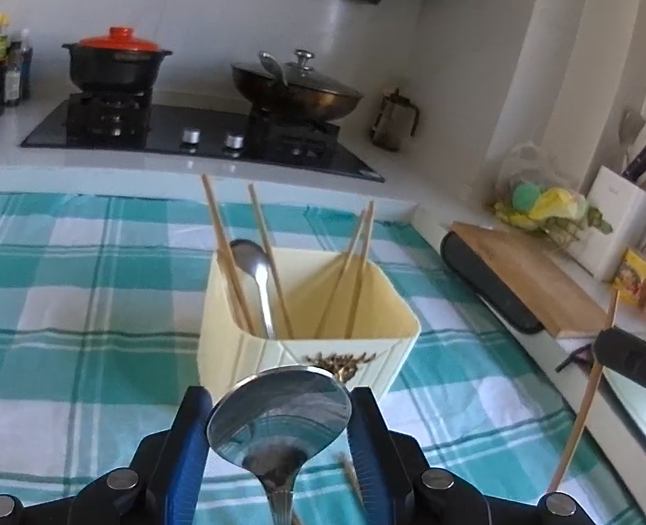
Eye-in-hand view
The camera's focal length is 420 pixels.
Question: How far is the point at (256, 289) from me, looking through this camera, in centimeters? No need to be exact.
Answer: Approx. 36 centimeters

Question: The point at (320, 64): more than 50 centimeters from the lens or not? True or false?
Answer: True

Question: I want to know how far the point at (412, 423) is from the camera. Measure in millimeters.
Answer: Approx. 412 millimeters

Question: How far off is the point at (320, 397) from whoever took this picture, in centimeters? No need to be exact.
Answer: Approx. 11 centimeters

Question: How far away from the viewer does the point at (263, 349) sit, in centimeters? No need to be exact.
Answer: Approx. 28 centimeters

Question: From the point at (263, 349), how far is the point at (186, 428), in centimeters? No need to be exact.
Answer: Approx. 19 centimeters

